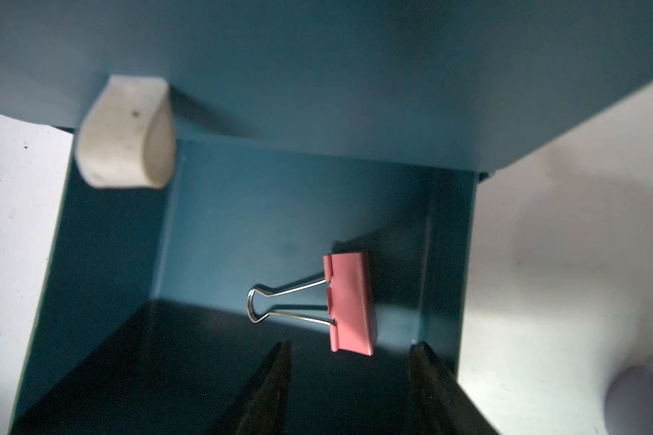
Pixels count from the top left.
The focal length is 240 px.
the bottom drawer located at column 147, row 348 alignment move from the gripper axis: 134 mm to the left, 59 mm down.
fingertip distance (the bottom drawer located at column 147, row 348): 153 mm.
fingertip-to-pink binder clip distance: 41 mm.
